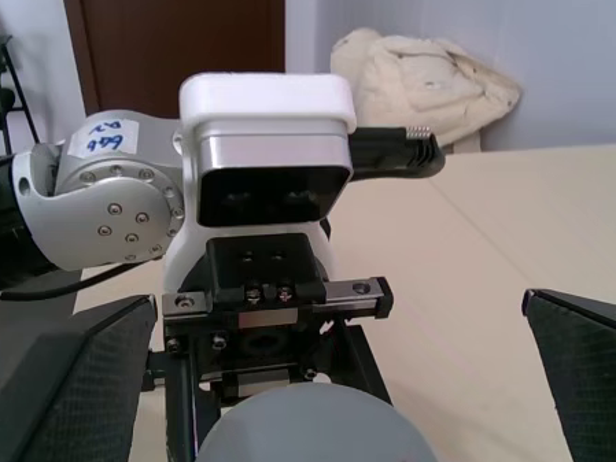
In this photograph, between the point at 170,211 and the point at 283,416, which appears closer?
the point at 283,416

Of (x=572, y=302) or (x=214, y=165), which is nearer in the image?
(x=572, y=302)

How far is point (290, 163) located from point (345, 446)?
0.070 metres

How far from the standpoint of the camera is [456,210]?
62.5 cm

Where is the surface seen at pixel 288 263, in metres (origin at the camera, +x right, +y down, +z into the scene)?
(-0.006, 0.011, 0.177)

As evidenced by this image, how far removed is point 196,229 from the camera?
7.10 inches

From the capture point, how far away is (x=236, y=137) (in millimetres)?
139

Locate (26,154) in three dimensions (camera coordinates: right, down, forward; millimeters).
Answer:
(-119, -33, 230)

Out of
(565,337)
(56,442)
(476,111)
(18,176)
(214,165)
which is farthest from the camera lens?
(476,111)

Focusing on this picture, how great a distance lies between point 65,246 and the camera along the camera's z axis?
0.773ft

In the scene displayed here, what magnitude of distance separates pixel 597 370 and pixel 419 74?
46.66 inches

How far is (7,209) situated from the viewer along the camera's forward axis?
226 mm

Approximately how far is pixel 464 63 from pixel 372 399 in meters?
1.244

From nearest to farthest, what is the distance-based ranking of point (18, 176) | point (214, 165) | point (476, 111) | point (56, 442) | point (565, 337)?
1. point (56, 442)
2. point (565, 337)
3. point (214, 165)
4. point (18, 176)
5. point (476, 111)

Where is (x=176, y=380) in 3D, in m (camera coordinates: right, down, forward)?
(-0.041, 0.046, 0.166)

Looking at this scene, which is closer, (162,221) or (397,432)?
(397,432)

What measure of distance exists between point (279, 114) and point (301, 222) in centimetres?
4.6

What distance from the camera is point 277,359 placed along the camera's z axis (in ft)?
0.638

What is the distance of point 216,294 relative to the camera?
0.165 meters

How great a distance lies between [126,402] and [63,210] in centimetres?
16.1

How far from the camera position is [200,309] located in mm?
170

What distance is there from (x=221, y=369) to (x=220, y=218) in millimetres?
57

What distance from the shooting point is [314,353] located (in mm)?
195
